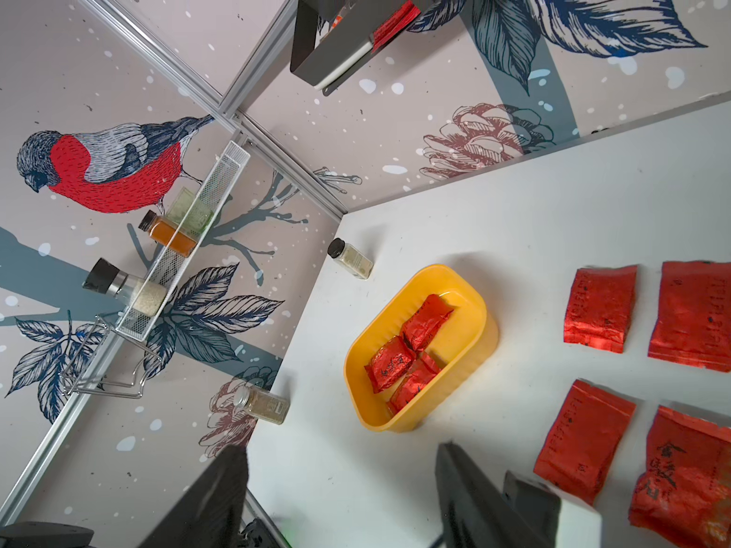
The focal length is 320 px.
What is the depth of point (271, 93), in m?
0.738
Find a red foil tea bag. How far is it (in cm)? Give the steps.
Pixel: (692, 339)
Opposite edges: (690, 365), (699, 261)
Apparent size = sqrt((699 - 690)^2 + (365 - 261)^2) = 104 px
Physical size: about 10.4 cm
Distance from the camera = focal length * physical size / apparent size = 320 * 10.4 / 104 = 32.0 cm
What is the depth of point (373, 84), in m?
0.623
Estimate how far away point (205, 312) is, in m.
0.794
